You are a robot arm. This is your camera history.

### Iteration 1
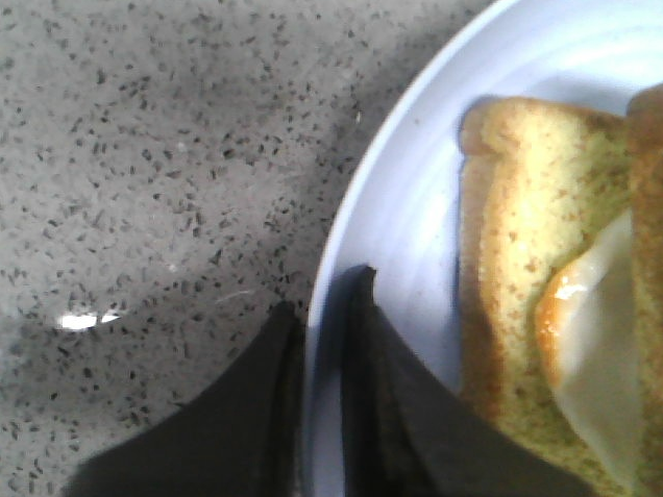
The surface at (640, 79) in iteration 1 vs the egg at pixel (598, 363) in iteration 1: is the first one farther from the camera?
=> Yes

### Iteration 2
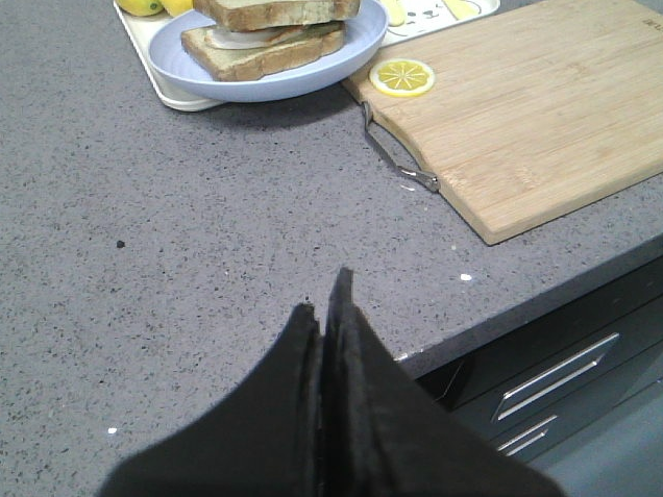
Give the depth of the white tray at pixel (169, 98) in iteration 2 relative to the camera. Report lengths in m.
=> 0.463
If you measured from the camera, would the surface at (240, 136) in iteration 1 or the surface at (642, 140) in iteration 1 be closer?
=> surface at (642, 140) in iteration 1
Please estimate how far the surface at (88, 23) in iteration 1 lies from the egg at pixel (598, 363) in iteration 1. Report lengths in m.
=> 0.146
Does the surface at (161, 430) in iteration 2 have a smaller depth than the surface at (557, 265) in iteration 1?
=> No
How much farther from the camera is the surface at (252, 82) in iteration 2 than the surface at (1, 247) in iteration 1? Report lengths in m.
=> 0.265
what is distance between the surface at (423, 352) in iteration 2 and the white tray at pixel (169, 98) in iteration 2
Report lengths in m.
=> 0.322
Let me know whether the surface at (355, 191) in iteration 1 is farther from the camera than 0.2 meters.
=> No
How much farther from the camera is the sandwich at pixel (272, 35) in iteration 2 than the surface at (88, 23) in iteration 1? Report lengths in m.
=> 0.319
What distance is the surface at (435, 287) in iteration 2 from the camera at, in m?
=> 0.333
